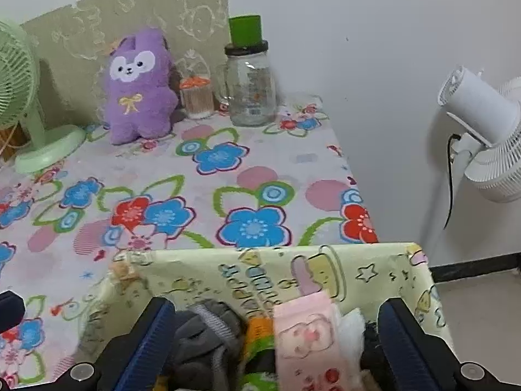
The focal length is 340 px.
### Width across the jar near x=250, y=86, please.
Close to 77 millimeters.

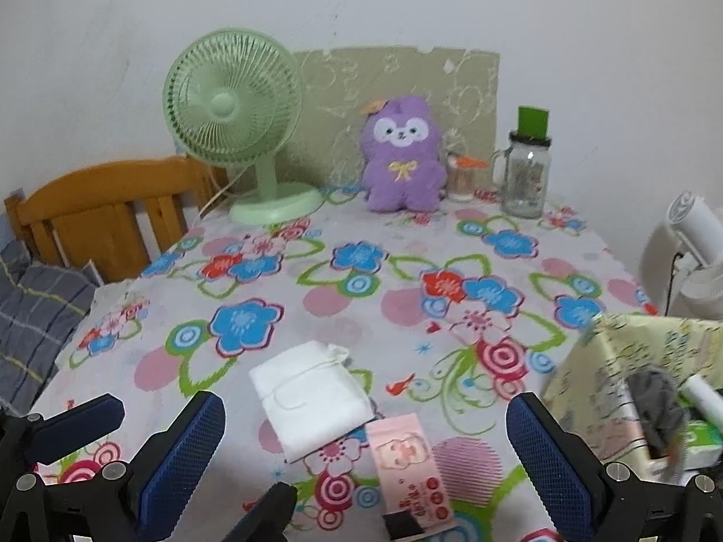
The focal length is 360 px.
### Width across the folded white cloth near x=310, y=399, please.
Close to 72 millimeters.

